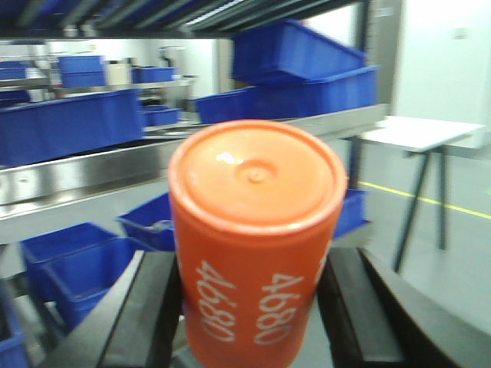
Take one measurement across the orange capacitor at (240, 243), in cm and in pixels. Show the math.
Real size ≈ 3.9 cm
Edge pixels: (176, 243), (330, 243)
Apparent size = 330 - 176 = 154 px
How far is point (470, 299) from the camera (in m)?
2.24
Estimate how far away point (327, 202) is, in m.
0.09
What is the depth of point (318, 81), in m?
1.30
